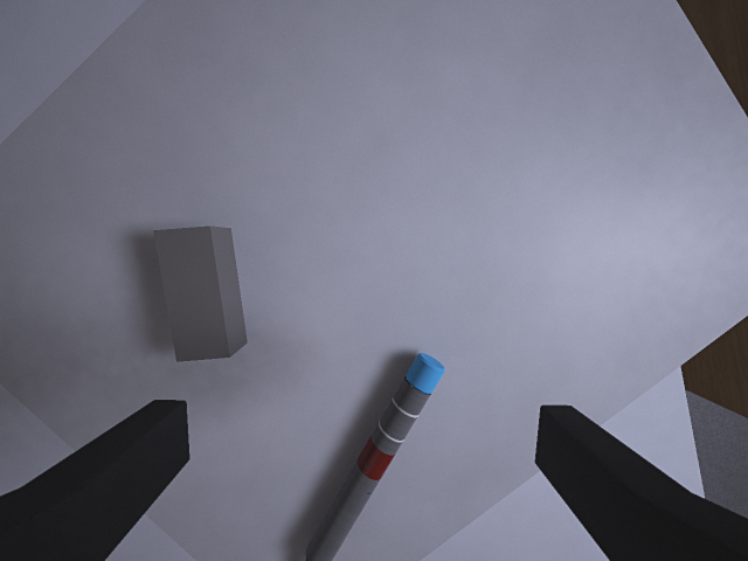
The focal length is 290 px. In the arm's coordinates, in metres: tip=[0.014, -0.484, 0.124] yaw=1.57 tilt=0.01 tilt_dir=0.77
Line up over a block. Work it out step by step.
Block: at (201, 291)
Where the gripper would land: (366, 338)
Error right in the picture ~ -0.070 m
Error up in the picture ~ 0.026 m
Picture right, in the arm's axes = (cos(yaw), sin(yaw)) = (cos(1.57), sin(1.57)) = (0.001, 1.000)
Picture up, in the arm's axes = (-sin(yaw), cos(yaw)) = (-1.000, 0.001)
Move = error right * picture right + error up * picture up = -0.070 * (0.001, 1.000) + 0.026 * (-1.000, 0.001) = (-0.026, -0.070) m
Target = tip + move = (0.014, -0.484) + (-0.026, -0.070) = (-0.012, -0.554) m
Distance to move = sqrt((-0.026)**2 + (-0.070)**2) = 0.075 m
Lined up to begin with (within 0.02 m)? 0.075 >= 0.02, so no
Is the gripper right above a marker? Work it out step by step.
Marker: at (375, 457)
Where the gripper would land: (366, 338)
Error right in the picture ~ 0.005 m
Error up in the picture ~ -0.054 m
Picture right, in the arm's axes = (cos(yaw), sin(yaw)) = (cos(1.57), sin(1.57)) = (0.001, 1.000)
Picture up, in the arm's axes = (-sin(yaw), cos(yaw)) = (-1.000, 0.001)
Move = error right * picture right + error up * picture up = 0.005 * (0.001, 1.000) + (-0.054) * (-1.000, 0.001) = (0.054, 0.005) m
Target = tip + move = (0.014, -0.484) + (0.054, 0.005) = (0.068, -0.479) m
Distance to move = sqrt(0.054**2 + 0.005**2) = 0.054 m
Lined up (within 0.02 m)? 0.054 >= 0.02, so no
